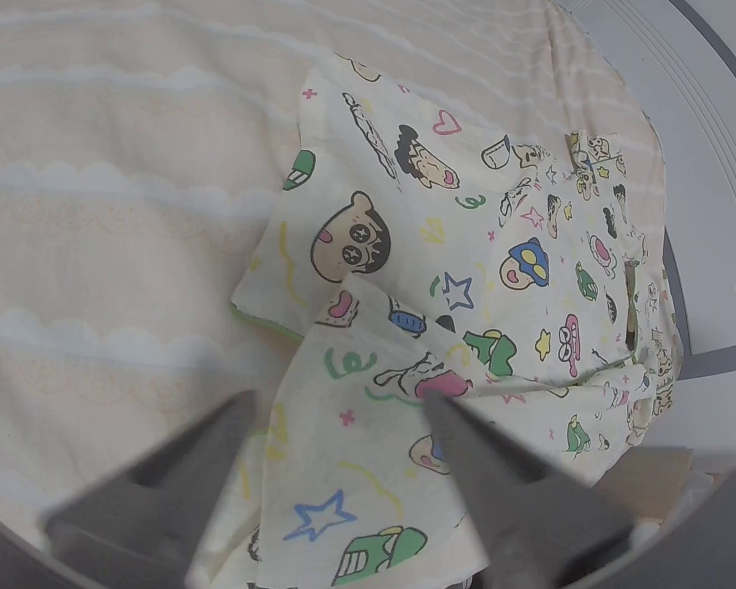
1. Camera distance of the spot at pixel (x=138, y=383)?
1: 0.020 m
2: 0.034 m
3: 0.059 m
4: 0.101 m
4
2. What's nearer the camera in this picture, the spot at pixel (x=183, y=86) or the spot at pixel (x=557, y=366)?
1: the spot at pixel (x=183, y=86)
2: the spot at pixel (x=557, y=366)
1
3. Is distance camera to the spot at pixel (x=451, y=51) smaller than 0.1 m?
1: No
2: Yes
1
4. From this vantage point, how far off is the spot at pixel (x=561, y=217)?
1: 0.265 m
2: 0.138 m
1
